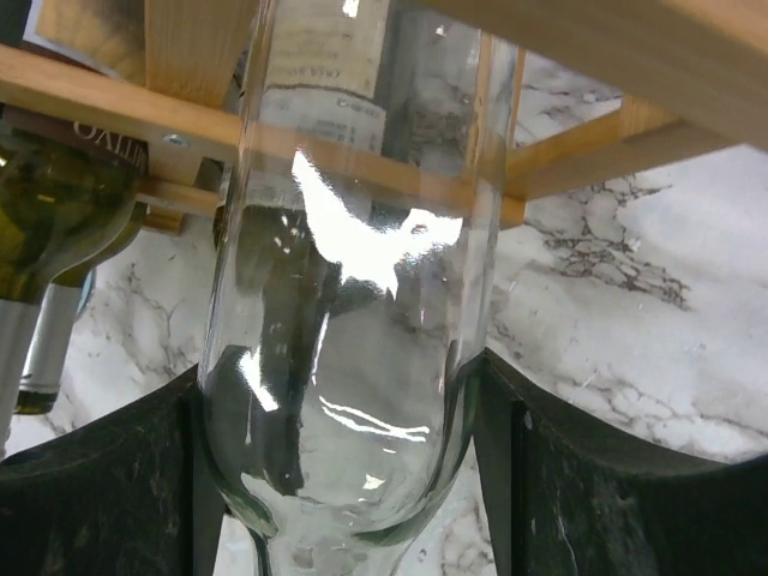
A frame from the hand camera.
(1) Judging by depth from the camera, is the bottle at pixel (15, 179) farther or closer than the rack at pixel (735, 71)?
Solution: Farther
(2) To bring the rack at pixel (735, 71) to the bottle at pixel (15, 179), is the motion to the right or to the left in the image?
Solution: Left
